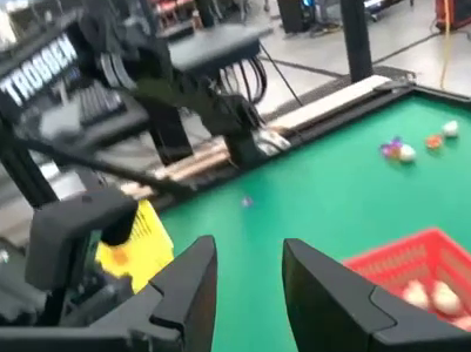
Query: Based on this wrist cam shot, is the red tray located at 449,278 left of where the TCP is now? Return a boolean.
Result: False
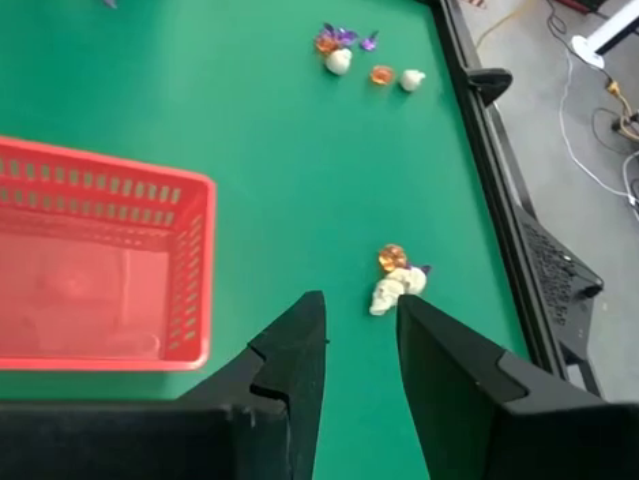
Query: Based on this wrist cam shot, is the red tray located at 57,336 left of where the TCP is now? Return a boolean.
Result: True
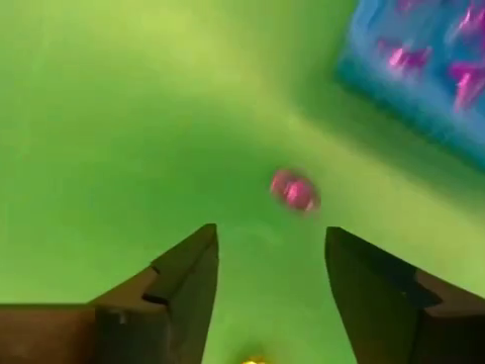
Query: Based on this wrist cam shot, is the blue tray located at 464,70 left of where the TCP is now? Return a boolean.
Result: False
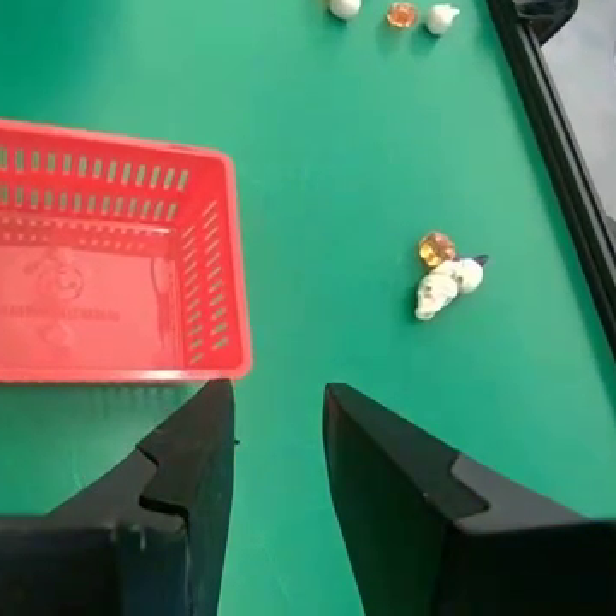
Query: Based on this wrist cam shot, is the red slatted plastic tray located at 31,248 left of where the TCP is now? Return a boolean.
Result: True
